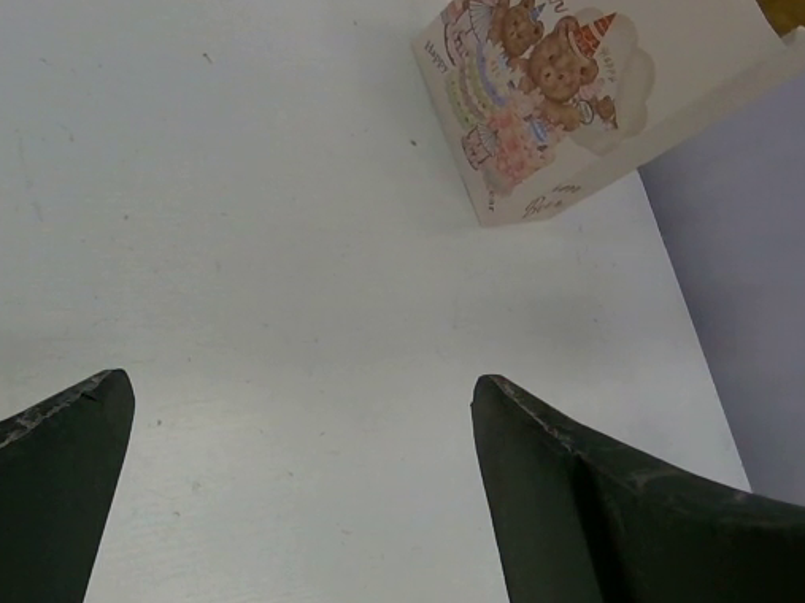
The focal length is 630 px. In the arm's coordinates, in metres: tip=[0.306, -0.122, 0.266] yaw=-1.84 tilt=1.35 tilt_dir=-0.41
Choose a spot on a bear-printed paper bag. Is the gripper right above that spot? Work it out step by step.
Bear-printed paper bag: at (593, 48)
Spot straight below the gripper: (75, 507)
Error right in the image ≈ 0.287 m
Error up in the image ≈ 0.337 m
Image right, in the arm's axes = (cos(yaw), sin(yaw)) = (cos(-1.84), sin(-1.84)) = (-0.266, -0.964)
Image up, in the arm's axes = (-sin(yaw), cos(yaw)) = (0.964, -0.266)
Move = error right × image right + error up × image up = 0.287 × (-0.266, -0.964) + 0.337 × (0.964, -0.266) = (0.249, -0.366) m
New position = tip + move = (0.306, -0.122) + (0.249, -0.366) = (0.555, -0.488) m
Distance to move = √(0.249² + (-0.366)²) = 0.443 m
Lined up (within 0.02 m)? 0.443 ≥ 0.02, so no
